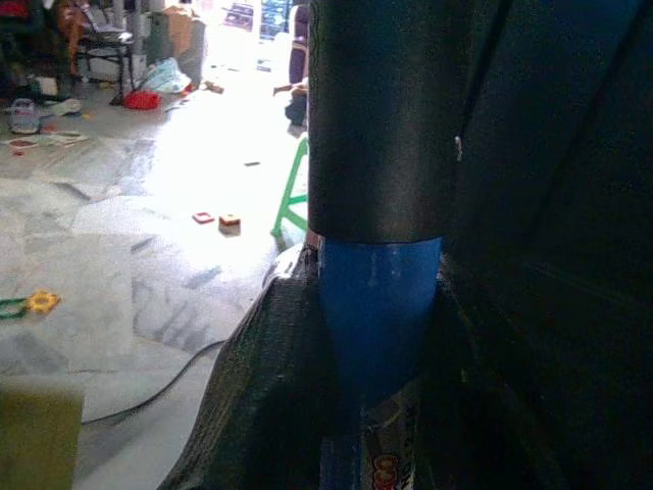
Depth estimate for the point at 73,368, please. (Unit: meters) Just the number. 0.920
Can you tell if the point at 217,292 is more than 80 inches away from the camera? No
